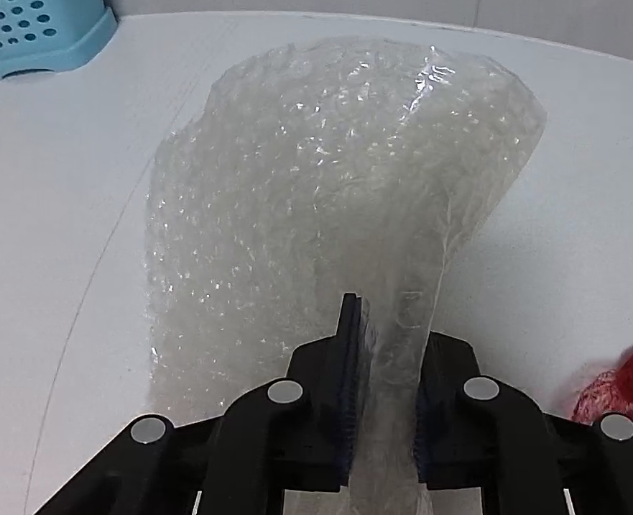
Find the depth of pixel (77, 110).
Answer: about 285mm
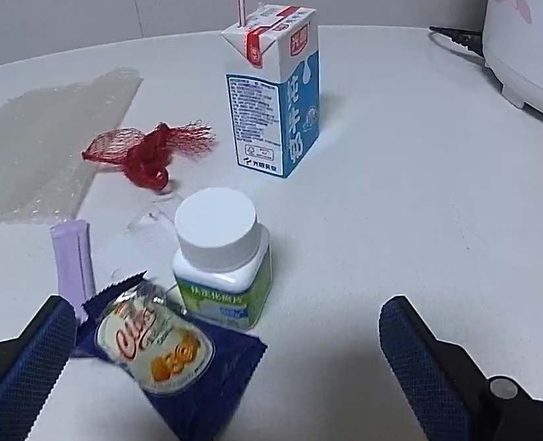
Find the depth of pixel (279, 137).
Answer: about 268mm
